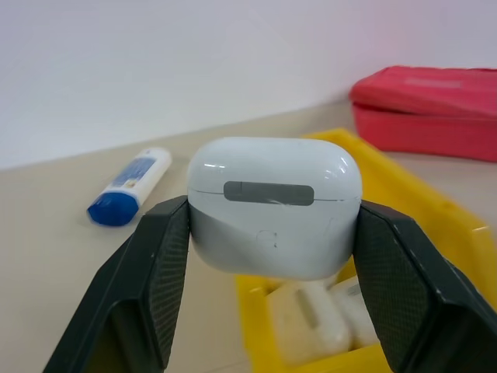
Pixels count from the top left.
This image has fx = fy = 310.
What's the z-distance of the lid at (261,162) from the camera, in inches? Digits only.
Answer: 3.3
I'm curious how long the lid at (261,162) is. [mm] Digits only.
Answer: 48
